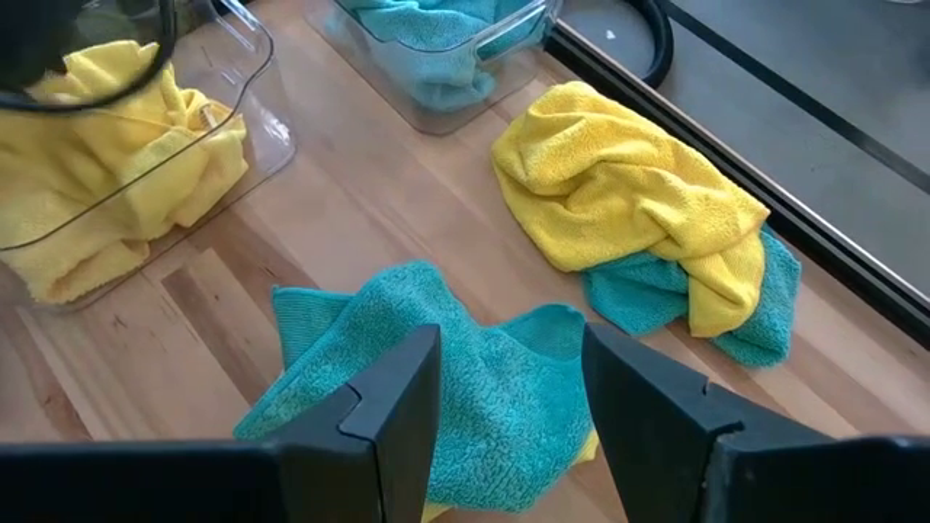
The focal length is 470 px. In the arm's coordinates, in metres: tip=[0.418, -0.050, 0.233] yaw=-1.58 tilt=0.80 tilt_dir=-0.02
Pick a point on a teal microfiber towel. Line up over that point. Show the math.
Teal microfiber towel: pixel (515, 419)
Spot straight below the gripper: (489, 428)
Error right in the picture ≈ 0.016 m
Error up in the picture ≈ 0.006 m
Picture right, in the arm's axes = (cos(yaw), sin(yaw)) = (cos(-1.58), sin(-1.58)) = (-0.009, -1.000)
Picture up, in the arm's axes = (-sin(yaw), cos(yaw)) = (1.000, -0.009)
Move = error right × picture right + error up × picture up = 0.016 × (-0.009, -1.000) + 0.006 × (1.000, -0.009) = (0.006, -0.016) m
New position = tip + move = (0.418, -0.050) + (0.006, -0.016) = (0.424, -0.066) m
Length of the move = √(0.006² + (-0.016)²) = 0.017 m
Lined up before moving (within 0.02 m)? 0.017 < 0.02, so yes
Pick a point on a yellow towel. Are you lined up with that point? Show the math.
Yellow towel: pixel (615, 193)
Spot straight below the gripper: (489, 428)
Error right in the picture ≈ 0.101 m
Error up in the picture ≈ 0.175 m
Picture right, in the arm's axes = (cos(yaw), sin(yaw)) = (cos(-1.58), sin(-1.58)) = (-0.009, -1.000)
Picture up, in the arm's axes = (-sin(yaw), cos(yaw)) = (1.000, -0.009)
Move = error right × picture right + error up × picture up = 0.101 × (-0.009, -1.000) + 0.175 × (1.000, -0.009) = (0.174, -0.103) m
New position = tip + move = (0.418, -0.050) + (0.174, -0.103) = (0.592, -0.153) m
Length of the move = √(0.174² + (-0.103)²) = 0.202 m
Lined up (within 0.02 m)? 0.202 ≥ 0.02, so no
